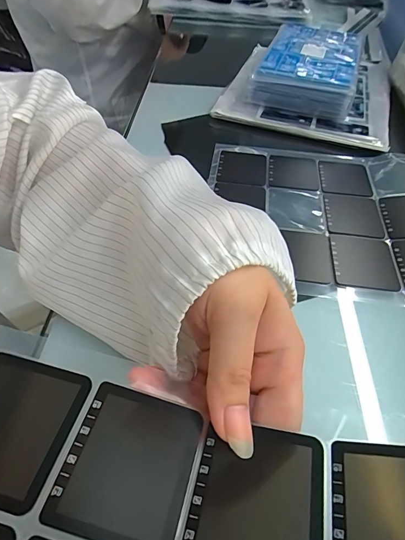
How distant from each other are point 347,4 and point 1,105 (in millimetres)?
830

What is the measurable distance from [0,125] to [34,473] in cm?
22.1

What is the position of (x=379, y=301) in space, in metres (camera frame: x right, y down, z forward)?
(0.133, 0.024, 0.275)

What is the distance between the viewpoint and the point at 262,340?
168mm

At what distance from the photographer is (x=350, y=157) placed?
0.40 meters

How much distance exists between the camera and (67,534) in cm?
13.2

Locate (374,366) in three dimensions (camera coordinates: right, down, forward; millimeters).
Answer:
(142, 80, 301)

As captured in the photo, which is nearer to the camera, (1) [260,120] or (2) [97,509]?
(2) [97,509]

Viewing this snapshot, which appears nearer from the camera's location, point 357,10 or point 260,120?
point 260,120

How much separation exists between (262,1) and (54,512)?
850 mm

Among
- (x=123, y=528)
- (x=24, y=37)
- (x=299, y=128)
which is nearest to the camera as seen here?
(x=123, y=528)

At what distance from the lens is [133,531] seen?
136mm

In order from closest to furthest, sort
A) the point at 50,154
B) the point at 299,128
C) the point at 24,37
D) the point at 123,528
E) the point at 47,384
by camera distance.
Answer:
the point at 123,528 < the point at 47,384 < the point at 50,154 < the point at 299,128 < the point at 24,37

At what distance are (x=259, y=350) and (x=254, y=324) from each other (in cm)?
1.9

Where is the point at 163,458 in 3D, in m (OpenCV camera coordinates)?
(-0.016, 0.079, 0.153)

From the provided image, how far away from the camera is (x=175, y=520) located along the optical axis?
14.0 centimetres

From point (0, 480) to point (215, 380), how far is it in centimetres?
9.1

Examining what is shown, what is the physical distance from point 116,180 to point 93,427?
15.5cm

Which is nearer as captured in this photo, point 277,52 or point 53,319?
point 53,319

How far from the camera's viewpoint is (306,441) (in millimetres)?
156

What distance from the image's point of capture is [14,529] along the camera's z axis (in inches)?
5.17

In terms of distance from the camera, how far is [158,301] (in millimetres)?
172

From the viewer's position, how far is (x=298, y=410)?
0.534ft
